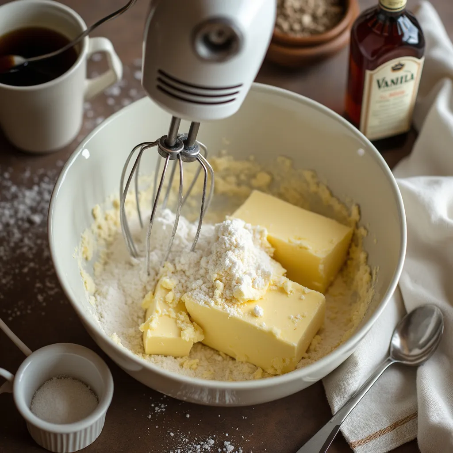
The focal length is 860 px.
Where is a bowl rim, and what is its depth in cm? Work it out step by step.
Pixel: (235, 384)
Edges: (55, 270), (403, 256)
Size in pixels = √((403 - 55)² + (270 - 256)²) = 348 px
Actual size ≈ 23.4 cm
Distance from the camera = focal length · actual size / size in pixels = 860 · 23.4 / 348 = 57.8 cm
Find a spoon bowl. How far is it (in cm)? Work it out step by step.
Pixel: (417, 335)
Edges: (399, 362), (436, 307)
Size in pixels = √((436 - 399)² + (362 - 307)²) = 66 px
Actual size ≈ 5.0 cm
Distance from the camera = focal length · actual size / size in pixels = 860 · 5.0 / 66 = 65.2 cm
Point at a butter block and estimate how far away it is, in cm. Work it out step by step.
Pixel: (264, 326)
Edges: (203, 329), (322, 321)
Size in pixels = √((322 - 203)² + (329 - 321)²) = 119 px
Actual size ≈ 8.6 cm
Distance from the camera = focal length · actual size / size in pixels = 860 · 8.6 / 119 = 62.2 cm
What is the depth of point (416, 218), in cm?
68.6
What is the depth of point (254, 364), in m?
0.63
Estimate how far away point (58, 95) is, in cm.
70.6
